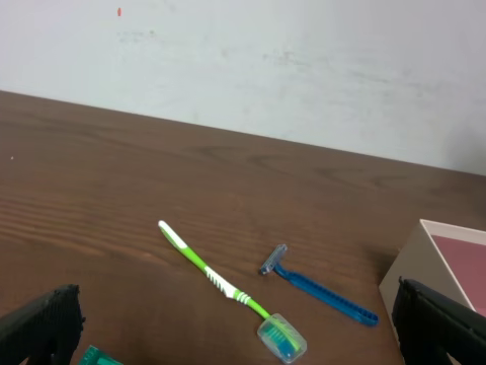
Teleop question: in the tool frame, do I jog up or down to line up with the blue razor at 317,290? down
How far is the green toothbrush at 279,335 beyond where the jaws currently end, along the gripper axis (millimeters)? 111mm
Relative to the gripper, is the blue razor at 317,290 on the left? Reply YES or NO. NO
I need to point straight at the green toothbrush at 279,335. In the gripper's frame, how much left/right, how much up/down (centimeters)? 3.9cm right and 15.2cm down
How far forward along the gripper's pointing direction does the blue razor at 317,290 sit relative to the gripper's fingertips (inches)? 6.7in
